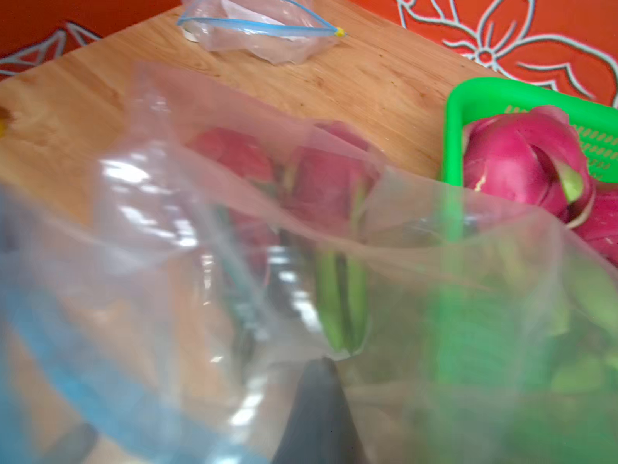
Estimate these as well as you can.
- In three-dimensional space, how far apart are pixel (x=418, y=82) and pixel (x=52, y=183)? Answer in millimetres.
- 492 millimetres.
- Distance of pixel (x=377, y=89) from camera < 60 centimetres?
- Yes.
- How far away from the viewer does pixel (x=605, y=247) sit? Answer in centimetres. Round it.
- 20 centimetres.
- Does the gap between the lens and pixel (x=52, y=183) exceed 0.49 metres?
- No.
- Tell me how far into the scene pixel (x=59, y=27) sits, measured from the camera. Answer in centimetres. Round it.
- 39 centimetres.
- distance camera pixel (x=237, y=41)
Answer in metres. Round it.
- 0.37 metres.
